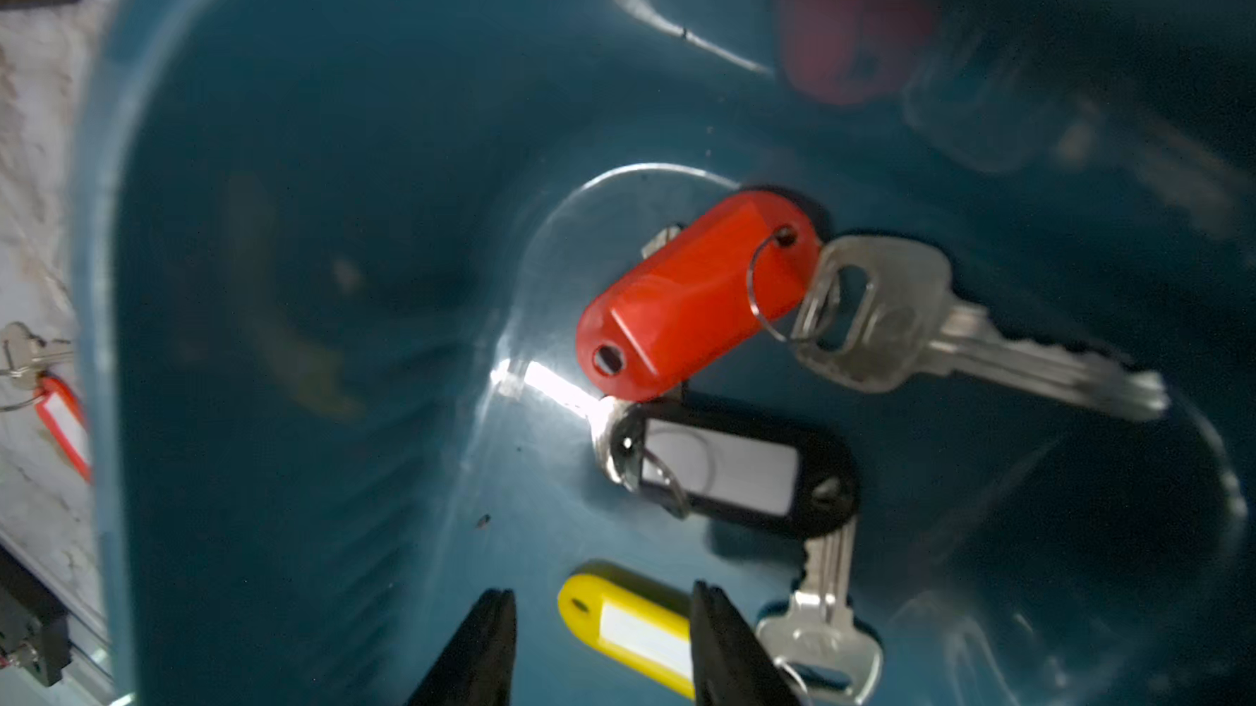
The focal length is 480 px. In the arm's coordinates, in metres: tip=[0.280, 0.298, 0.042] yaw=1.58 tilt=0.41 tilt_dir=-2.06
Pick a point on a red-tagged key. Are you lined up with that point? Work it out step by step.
Red-tagged key: at (673, 317)
Going straight down, the gripper lands at: (634, 558)
Offset right in the image ≈ 0.010 m
Offset up in the image ≈ 0.056 m
Image right, in the arm's axes = (cos(yaw), sin(yaw)) = (cos(1.58), sin(1.58)) = (-0.009, 1.000)
Image up, in the arm's axes = (-sin(yaw), cos(yaw)) = (-1.000, -0.009)
Move = offset right × image right + offset up × image up = 0.010 × (-0.009, 1.000) + 0.056 × (-1.000, -0.009) = (-0.056, 0.009) m
Goal = tip + move = (0.280, 0.298) + (-0.056, 0.009) = (0.224, 0.307) m
Distance to move = √((-0.056)² + 0.009²) = 0.057 m
Lined up (within 0.02 m)? 0.057 ≥ 0.02, so no
